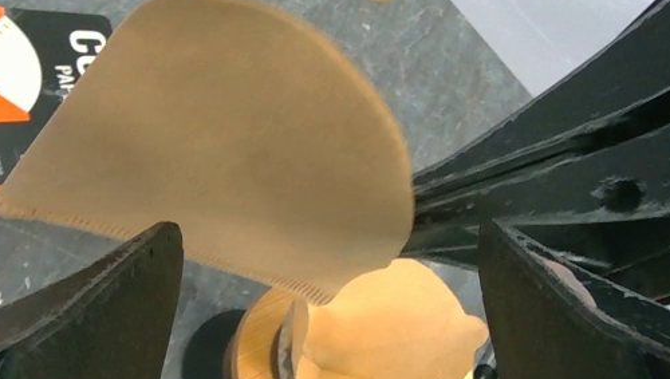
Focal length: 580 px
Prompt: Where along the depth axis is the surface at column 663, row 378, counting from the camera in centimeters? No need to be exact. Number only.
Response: 7

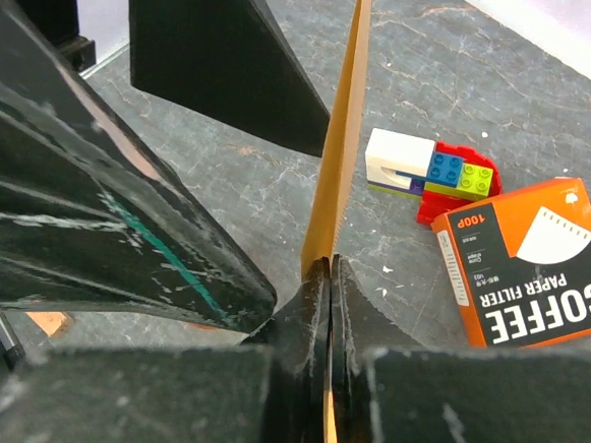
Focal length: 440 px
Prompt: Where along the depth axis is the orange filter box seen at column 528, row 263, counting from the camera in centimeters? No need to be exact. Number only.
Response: 37

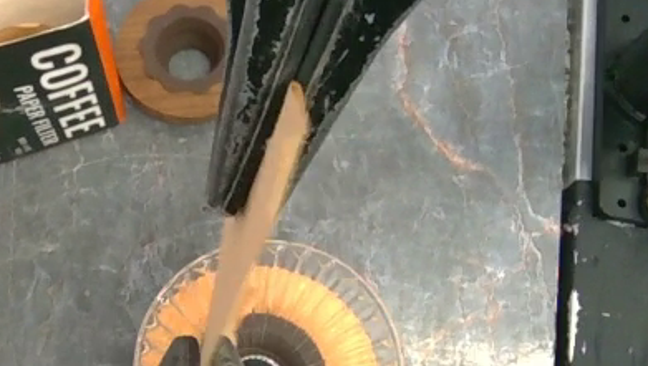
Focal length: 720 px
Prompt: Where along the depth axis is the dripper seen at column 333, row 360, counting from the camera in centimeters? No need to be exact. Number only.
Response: 30

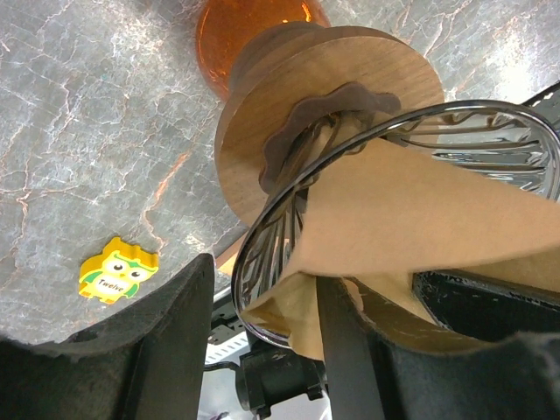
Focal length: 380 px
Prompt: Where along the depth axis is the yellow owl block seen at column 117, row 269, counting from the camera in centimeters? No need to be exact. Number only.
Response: 34

